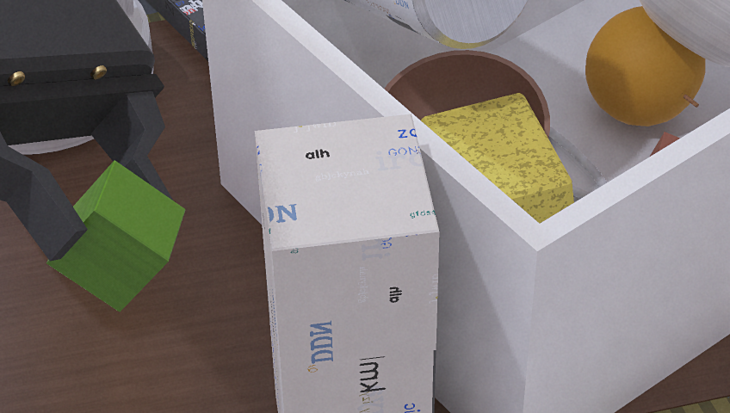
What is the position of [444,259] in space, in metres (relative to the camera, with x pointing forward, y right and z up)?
(0.829, 0.037, -0.025)

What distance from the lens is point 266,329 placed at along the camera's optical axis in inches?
37.18

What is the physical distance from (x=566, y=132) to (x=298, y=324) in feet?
1.084

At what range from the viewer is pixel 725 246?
0.870 metres

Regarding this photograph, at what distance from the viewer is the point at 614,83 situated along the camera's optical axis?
1004mm

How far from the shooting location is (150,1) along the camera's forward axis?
1.128 m

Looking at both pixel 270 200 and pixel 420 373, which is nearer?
pixel 270 200

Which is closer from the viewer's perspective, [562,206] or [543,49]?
[562,206]

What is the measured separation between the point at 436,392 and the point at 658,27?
254mm

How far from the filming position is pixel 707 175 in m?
0.812

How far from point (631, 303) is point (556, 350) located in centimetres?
4.8

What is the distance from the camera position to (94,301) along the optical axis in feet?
3.148

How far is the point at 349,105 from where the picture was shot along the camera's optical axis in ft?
2.739

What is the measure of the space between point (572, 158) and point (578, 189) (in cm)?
3.1

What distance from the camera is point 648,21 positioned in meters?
1.002

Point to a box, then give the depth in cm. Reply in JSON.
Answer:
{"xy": [349, 266], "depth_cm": 73.9}

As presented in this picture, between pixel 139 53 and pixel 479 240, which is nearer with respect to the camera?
pixel 139 53

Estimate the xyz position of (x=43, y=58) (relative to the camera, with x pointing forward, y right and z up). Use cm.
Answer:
(50.0, -9.1, 4.2)
